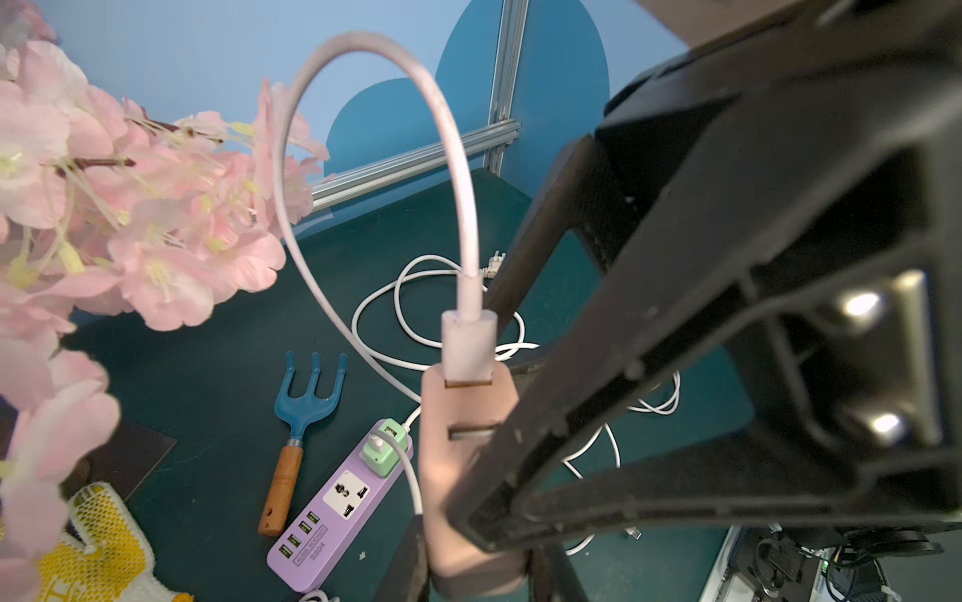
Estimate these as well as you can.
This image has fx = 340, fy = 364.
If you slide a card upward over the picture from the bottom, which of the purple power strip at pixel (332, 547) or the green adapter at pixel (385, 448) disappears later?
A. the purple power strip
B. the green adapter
B.

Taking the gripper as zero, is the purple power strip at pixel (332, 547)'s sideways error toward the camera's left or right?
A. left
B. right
A.

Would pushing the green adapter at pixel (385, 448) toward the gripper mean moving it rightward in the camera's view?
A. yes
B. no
A.

